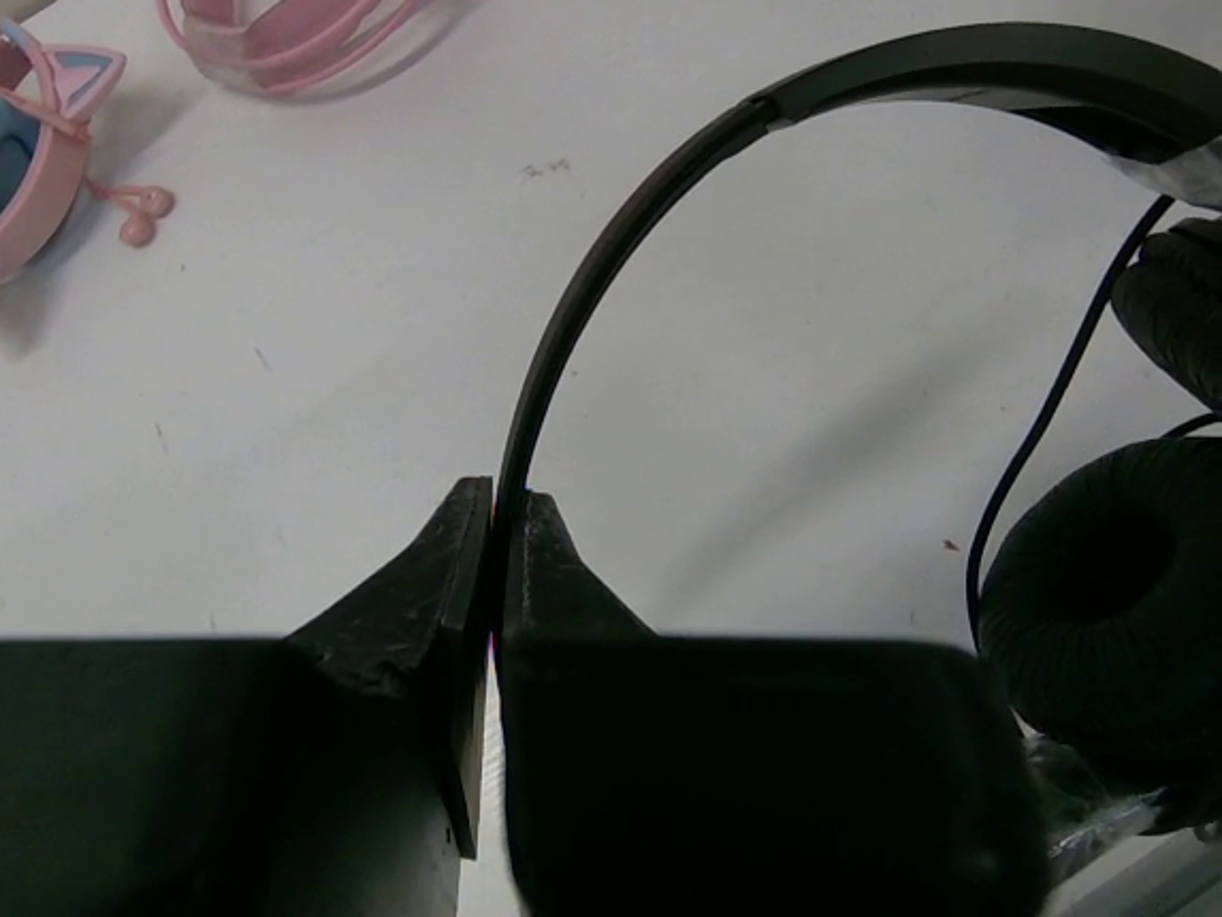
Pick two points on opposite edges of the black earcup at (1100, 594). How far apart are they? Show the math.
True size ≈ 6.2 cm
Opposite edges: (1100, 461), (1100, 766)
Size in pixels = 766 − 461 = 305 px
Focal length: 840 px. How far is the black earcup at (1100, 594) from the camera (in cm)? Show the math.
Depth = focal length × true size / size in pixels = 840 × 6.2 / 305 = 17.1 cm
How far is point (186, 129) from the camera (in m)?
0.485
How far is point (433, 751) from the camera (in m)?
0.069
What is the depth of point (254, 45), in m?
0.436
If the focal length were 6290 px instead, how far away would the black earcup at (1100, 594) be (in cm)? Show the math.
Depth = focal length × true size / size in pixels = 6290 × 6.2 / 305 = 127.9 cm
